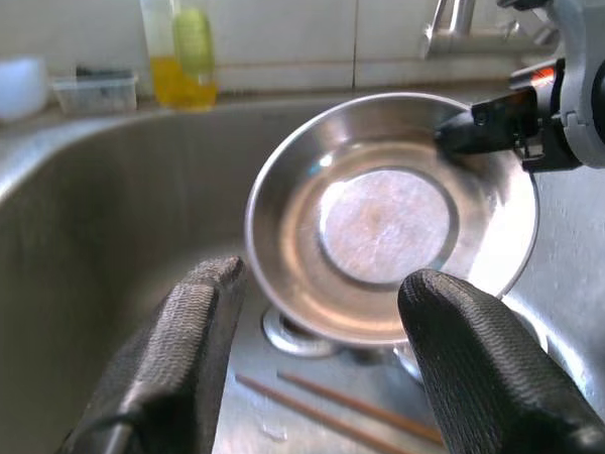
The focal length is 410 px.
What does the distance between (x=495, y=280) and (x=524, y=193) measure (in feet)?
0.188

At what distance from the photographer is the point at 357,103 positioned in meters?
0.292

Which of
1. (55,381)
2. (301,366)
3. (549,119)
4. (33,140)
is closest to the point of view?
(549,119)

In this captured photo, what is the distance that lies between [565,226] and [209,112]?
37.1cm

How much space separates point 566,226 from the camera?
1.180 ft

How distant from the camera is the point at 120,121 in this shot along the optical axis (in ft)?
1.324

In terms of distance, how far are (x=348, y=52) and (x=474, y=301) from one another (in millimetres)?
508

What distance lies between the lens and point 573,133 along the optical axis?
7.92 inches

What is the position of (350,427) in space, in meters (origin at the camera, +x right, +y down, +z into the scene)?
(0.040, 0.167, 0.340)

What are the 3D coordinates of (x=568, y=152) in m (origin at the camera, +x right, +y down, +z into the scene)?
(0.139, -0.039, 0.216)

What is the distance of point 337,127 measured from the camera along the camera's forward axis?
0.977 ft

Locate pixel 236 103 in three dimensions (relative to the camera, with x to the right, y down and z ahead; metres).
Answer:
(-0.077, -0.143, 0.475)

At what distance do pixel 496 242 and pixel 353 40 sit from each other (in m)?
0.363

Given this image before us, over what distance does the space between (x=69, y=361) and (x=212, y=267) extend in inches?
9.79

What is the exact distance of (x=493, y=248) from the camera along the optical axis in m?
0.258

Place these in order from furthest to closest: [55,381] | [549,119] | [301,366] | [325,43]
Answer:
[325,43] → [301,366] → [55,381] → [549,119]

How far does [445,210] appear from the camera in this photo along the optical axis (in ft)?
0.928

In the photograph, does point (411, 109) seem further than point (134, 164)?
No

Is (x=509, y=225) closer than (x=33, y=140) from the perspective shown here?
Yes

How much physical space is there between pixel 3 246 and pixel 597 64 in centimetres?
31.5

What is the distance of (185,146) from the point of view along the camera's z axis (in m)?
0.457

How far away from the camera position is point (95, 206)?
1.197 feet

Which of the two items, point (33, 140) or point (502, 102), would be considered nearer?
point (502, 102)
